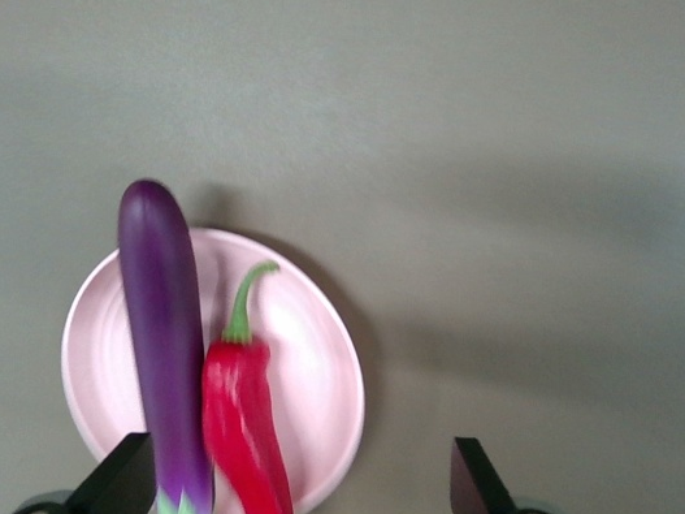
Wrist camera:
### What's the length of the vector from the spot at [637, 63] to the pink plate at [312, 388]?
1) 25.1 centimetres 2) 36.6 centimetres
1)

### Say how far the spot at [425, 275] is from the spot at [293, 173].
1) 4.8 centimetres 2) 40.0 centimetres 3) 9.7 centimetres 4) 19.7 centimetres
3)

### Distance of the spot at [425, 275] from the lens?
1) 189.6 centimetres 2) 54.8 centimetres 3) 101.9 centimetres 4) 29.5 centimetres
4)

